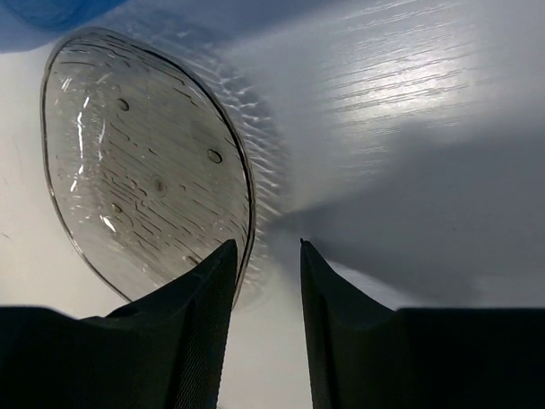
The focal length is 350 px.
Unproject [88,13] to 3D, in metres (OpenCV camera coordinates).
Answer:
(-0.087, -0.090, 0.167)

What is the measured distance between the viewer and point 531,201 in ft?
0.327

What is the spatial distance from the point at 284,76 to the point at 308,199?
47 millimetres

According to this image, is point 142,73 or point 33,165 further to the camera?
point 33,165

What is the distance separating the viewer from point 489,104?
9.8cm

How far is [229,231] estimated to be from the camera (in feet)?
0.552

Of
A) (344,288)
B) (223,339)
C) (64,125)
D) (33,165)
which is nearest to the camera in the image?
(344,288)

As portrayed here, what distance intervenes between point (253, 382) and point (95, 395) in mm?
169

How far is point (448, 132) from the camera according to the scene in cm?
10.6

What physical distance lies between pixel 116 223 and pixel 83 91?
77mm

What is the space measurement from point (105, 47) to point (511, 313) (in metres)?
0.188

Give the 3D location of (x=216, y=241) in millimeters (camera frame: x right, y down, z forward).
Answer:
(-28, 18, 175)

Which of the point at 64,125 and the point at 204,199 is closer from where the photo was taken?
the point at 204,199

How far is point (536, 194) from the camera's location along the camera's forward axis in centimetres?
9.8

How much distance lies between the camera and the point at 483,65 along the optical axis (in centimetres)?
9.5

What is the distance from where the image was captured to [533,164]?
97mm

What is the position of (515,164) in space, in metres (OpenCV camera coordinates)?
(0.070, -0.012, 0.099)

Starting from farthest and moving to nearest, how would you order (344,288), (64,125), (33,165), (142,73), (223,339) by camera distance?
(33,165) > (64,125) > (142,73) > (223,339) > (344,288)

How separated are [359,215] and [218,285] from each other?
2.25 inches

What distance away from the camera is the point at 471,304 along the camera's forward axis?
4.68 inches

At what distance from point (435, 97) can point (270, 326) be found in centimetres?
12.7

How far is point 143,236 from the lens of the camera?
20.4cm

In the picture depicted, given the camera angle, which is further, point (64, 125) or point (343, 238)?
point (64, 125)
